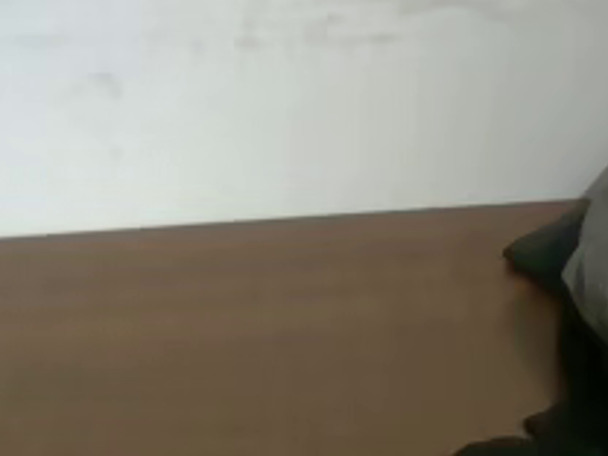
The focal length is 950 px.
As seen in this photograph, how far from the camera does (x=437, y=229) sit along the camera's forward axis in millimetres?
606

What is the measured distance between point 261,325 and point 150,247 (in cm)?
13.2

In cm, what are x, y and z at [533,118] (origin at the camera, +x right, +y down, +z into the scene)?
(14.8, -6.9, 61.5)

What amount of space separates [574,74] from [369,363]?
255 millimetres

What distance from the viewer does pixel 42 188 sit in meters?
0.616

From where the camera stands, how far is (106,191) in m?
0.620

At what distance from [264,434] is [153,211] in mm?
248

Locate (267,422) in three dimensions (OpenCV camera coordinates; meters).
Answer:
(-0.016, 0.088, 0.423)

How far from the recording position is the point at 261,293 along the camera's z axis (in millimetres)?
538

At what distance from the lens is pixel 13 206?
62.0 centimetres

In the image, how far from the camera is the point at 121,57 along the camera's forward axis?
586mm

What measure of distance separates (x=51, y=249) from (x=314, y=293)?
182mm

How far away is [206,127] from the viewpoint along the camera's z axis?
607 millimetres

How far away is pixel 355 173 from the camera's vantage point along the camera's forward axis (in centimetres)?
62.5

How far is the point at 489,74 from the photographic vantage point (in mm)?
602

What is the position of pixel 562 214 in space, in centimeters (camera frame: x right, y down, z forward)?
(16.8, -0.8, 61.7)

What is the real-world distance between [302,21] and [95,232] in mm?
191
